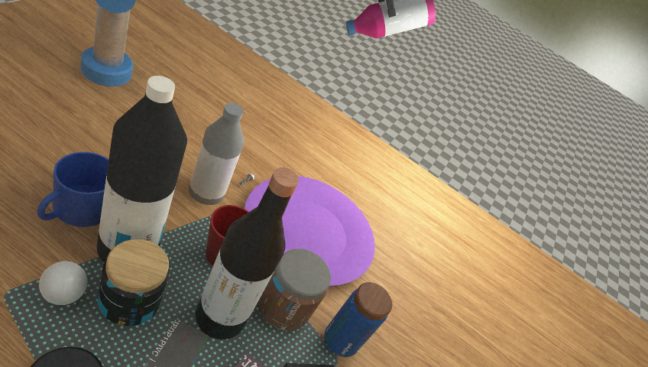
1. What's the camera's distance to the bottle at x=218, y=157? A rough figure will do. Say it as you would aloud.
Thirty-two inches.
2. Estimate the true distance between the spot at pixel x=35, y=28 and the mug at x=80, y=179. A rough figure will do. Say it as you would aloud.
Eighteen inches.
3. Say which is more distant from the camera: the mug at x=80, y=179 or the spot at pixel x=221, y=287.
The mug at x=80, y=179.
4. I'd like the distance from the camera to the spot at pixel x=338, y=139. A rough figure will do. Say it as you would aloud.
Forty-six inches.
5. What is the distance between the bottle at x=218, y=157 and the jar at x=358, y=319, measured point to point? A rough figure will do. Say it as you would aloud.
Thirteen inches.
